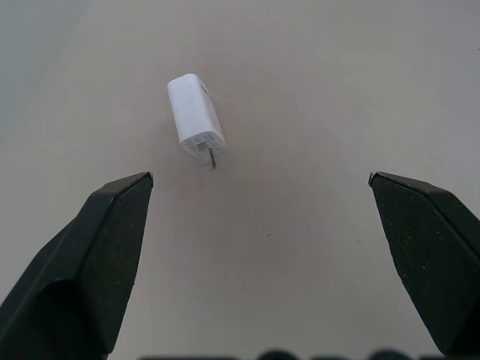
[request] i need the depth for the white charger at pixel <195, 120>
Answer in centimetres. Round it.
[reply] 18 cm
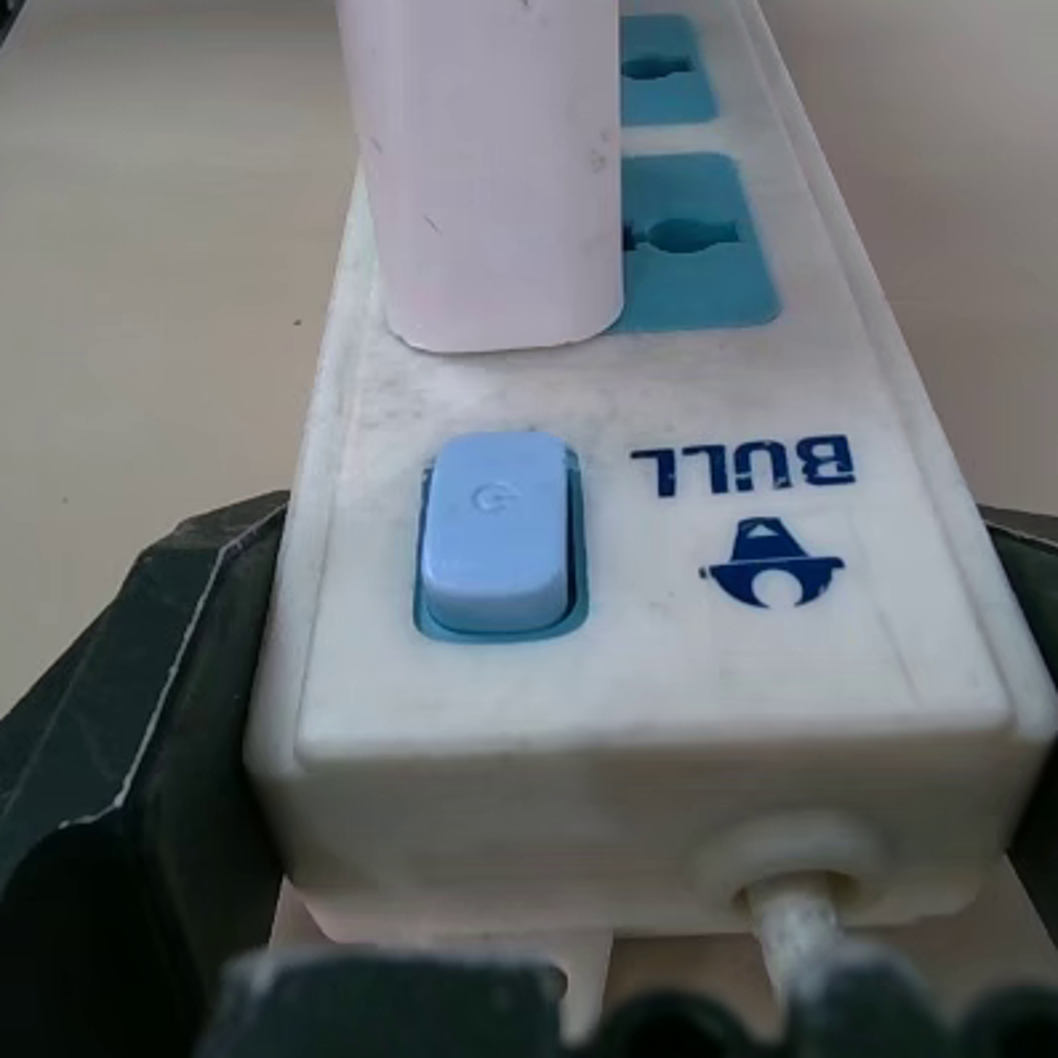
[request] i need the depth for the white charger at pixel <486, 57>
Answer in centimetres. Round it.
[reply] 8 cm
